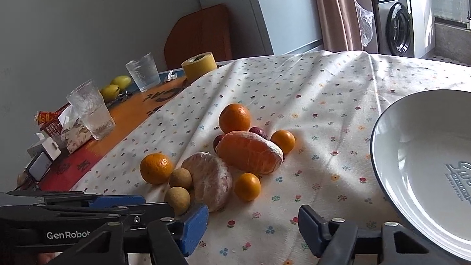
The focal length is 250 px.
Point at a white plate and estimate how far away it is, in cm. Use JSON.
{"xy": [439, 145], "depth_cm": 19.0}
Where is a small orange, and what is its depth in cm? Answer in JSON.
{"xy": [157, 168], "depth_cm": 26.2}
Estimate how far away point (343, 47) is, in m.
1.099
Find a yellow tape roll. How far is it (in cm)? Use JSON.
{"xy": [200, 64], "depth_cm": 53.4}
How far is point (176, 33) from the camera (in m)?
1.181
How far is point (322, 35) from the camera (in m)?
1.098
